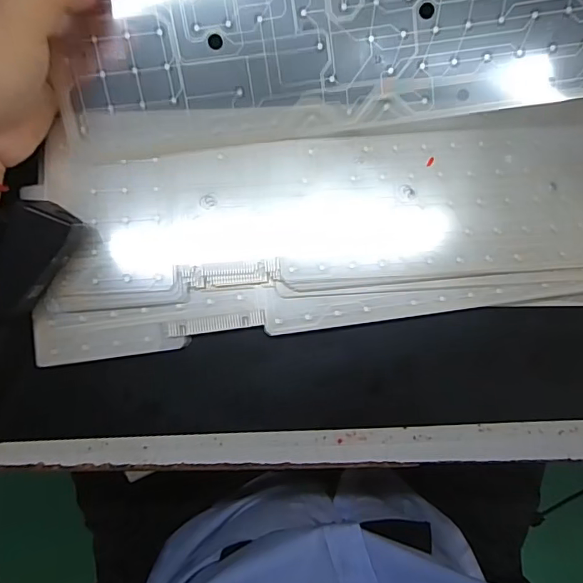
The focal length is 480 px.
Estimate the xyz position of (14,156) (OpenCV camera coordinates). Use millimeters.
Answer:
(-159, -78, 291)

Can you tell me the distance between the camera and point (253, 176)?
1.002 ft

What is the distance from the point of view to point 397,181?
302mm

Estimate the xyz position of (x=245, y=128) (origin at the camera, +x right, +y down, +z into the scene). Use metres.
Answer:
(-0.028, -0.102, 0.305)

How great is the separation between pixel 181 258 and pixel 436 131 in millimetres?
181

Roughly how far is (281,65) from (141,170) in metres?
0.108

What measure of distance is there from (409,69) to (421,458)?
241mm

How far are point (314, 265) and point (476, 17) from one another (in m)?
0.171

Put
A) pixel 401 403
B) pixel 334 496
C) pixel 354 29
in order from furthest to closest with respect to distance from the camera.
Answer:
pixel 334 496 > pixel 401 403 > pixel 354 29

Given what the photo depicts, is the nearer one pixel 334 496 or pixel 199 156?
pixel 199 156

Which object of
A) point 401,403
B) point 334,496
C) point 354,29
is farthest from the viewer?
point 334,496

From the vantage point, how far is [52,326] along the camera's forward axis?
31.0 cm

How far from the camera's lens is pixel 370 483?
491mm

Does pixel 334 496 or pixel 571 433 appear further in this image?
pixel 334 496

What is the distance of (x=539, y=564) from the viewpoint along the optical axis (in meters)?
1.243

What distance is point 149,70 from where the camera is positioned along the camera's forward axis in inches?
11.59

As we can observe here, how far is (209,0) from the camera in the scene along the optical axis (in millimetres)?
283

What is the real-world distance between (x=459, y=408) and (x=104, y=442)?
0.742ft

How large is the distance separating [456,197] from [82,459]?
0.286 metres

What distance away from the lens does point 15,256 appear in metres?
0.285

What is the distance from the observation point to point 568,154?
0.994 feet

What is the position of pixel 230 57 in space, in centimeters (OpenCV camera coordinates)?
(-3.6, -14.0, 29.2)
